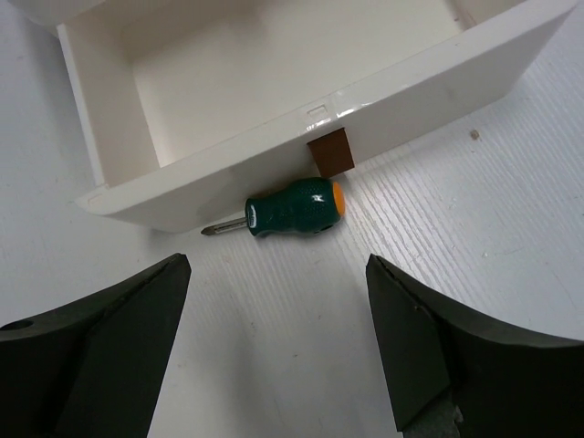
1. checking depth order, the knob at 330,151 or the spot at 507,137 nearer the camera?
the knob at 330,151
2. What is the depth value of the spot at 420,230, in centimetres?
22.3 cm
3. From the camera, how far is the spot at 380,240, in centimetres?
22.6 cm
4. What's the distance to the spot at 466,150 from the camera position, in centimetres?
22.4 cm
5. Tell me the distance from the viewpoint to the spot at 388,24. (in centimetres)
24.3 cm
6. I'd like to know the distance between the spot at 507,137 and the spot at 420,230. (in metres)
0.079 m
